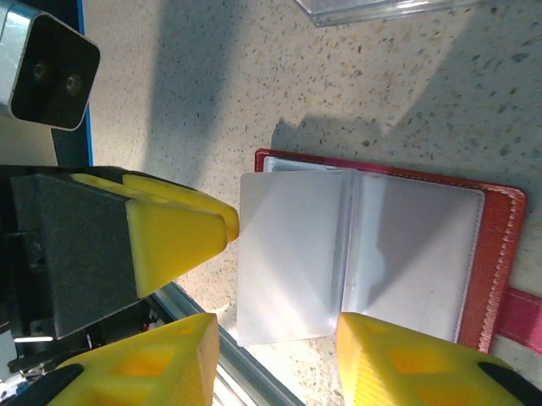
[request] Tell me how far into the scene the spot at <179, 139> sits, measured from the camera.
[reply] around 332 mm
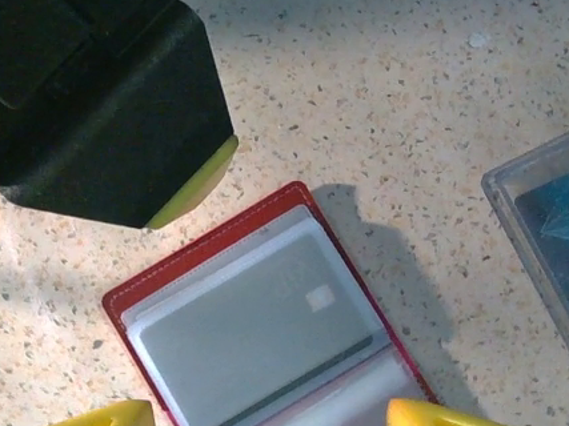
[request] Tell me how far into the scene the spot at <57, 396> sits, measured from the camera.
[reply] around 225 mm
